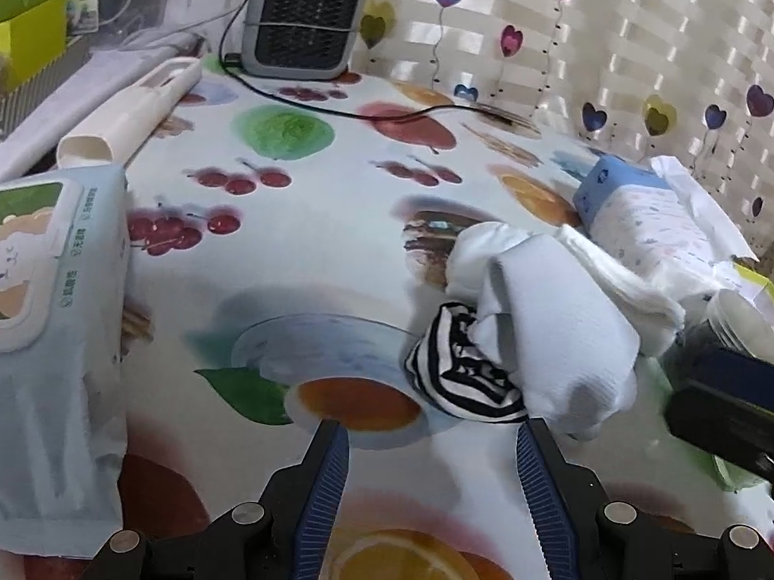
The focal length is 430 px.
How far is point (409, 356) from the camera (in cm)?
20.3
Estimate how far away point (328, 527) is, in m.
0.092
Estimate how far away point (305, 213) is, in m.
0.250
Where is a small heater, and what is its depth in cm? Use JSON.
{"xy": [304, 3], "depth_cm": 32.6}
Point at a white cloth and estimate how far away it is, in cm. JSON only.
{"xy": [546, 323], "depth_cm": 15.8}
